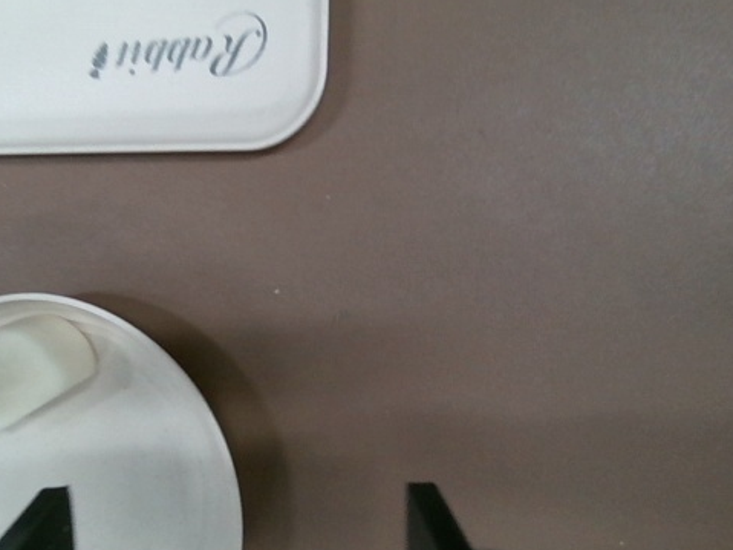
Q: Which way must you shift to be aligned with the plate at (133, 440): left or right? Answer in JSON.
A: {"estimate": "left"}
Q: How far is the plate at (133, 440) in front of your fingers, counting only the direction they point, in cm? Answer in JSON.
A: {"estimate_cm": 10.7}
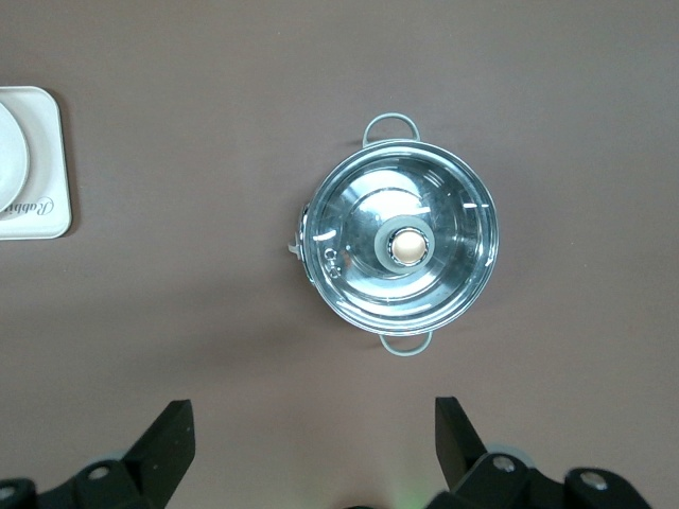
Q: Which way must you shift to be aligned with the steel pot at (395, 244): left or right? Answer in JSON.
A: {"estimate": "right"}
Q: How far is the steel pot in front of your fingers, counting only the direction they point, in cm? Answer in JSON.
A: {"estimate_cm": 29.8}
